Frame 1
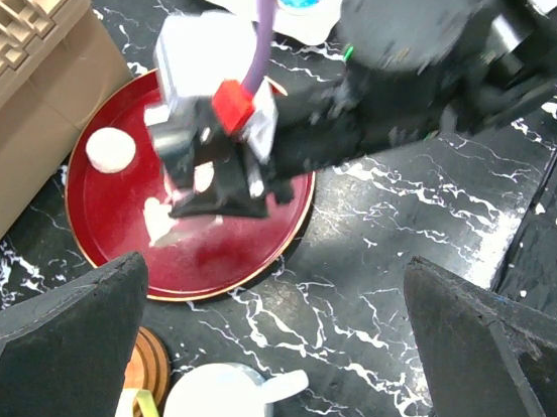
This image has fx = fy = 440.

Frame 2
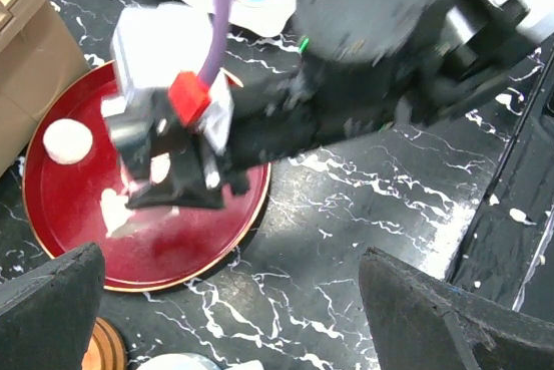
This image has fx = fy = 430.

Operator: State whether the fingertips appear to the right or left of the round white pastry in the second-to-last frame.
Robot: right
